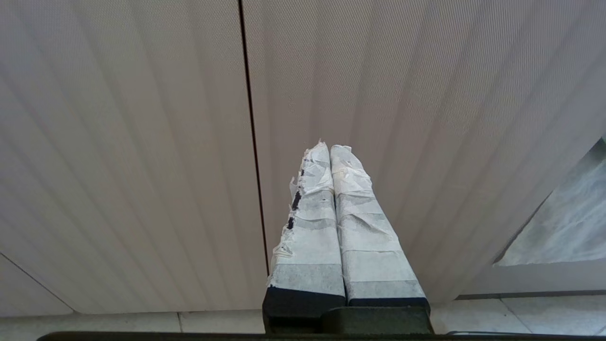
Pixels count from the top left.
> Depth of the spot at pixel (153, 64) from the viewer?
That's 27.5 cm.
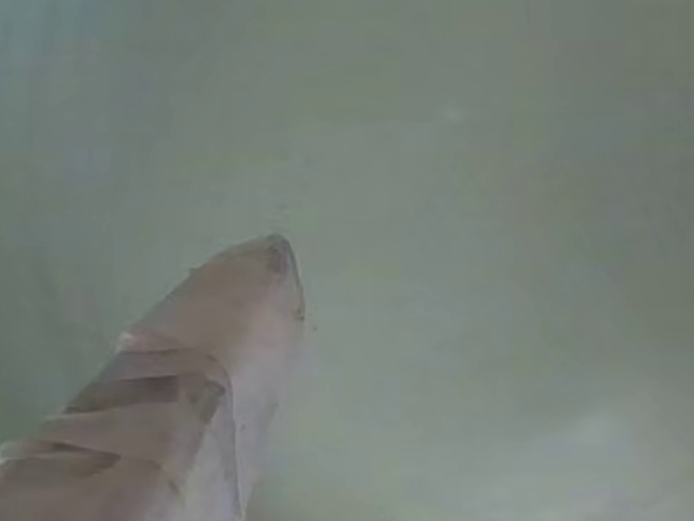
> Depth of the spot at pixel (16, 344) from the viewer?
That's 20.1 cm.
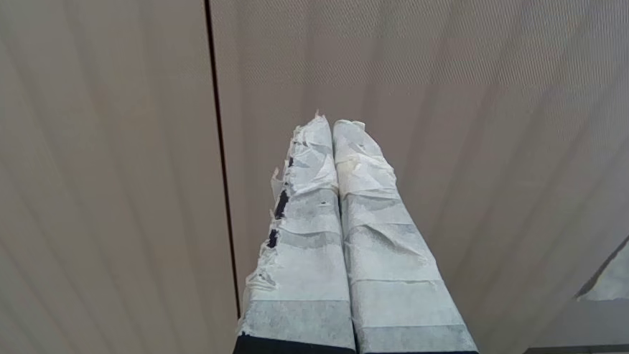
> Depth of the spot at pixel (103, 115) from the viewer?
That's 32.8 cm.
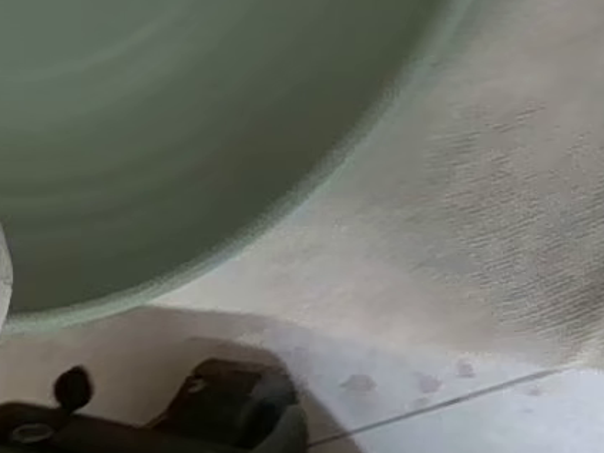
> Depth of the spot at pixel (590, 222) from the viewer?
That's 13.2 cm.
